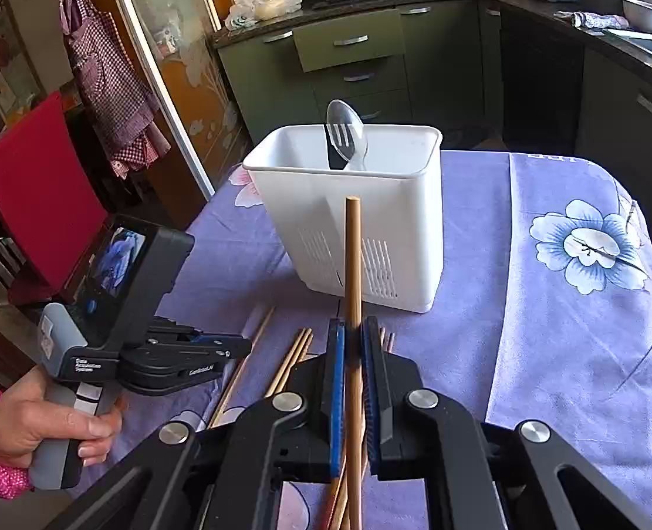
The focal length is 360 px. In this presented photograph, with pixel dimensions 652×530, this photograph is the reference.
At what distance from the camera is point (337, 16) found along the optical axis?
1331 mm

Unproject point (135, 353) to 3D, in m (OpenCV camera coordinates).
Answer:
(-0.117, 0.055, 0.195)

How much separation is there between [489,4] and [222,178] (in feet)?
4.65

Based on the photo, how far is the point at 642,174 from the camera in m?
0.56

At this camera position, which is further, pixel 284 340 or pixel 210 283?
pixel 210 283

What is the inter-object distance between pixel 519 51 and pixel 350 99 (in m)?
0.89

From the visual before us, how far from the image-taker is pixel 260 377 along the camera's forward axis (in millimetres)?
321

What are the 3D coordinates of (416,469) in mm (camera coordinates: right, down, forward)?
(20, 48, 72)

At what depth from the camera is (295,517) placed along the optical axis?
0.23m

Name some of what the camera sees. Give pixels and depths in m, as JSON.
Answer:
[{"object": "spoon", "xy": [347, 133], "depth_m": 0.269}, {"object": "white utensil holder", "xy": [397, 221], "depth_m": 0.240}, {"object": "red chair", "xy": [39, 186], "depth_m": 0.910}]

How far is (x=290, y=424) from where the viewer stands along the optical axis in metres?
0.08

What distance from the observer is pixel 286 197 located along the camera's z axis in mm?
270

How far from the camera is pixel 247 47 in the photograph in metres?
1.47

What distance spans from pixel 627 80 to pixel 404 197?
77.0 cm

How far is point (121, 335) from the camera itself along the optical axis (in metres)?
0.19

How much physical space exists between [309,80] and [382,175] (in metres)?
1.63

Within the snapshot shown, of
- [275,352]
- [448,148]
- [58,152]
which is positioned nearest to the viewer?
[275,352]

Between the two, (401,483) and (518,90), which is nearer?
(401,483)
